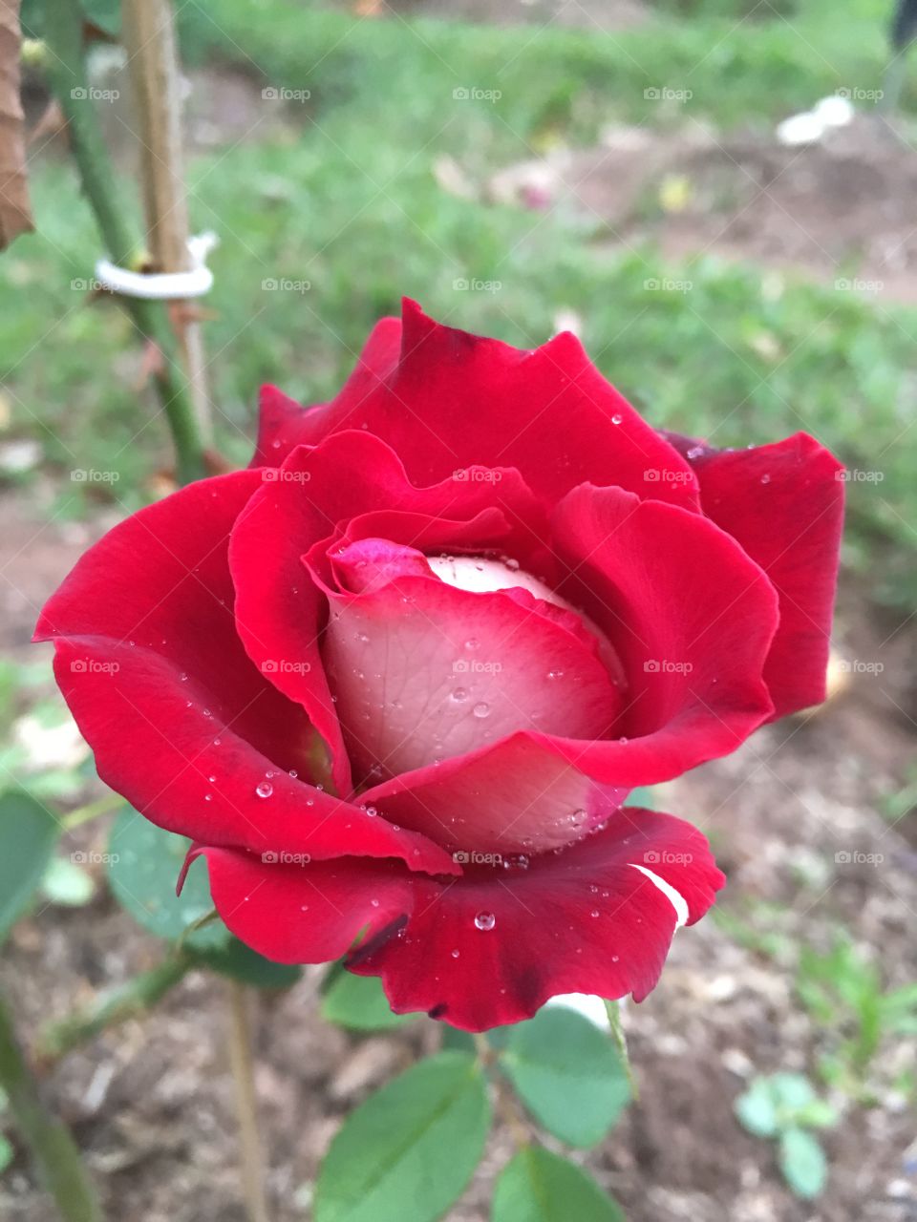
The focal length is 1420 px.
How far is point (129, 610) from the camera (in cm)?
17.6
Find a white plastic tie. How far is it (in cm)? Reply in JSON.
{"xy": [162, 279], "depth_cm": 23.1}
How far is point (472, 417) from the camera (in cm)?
19.4
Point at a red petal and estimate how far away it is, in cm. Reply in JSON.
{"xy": [501, 414], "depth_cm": 19.3}
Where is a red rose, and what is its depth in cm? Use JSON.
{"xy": [454, 663], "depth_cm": 17.6}
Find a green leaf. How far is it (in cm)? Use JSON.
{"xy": [567, 1076], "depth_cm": 24.3}
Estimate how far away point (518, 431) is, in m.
0.193
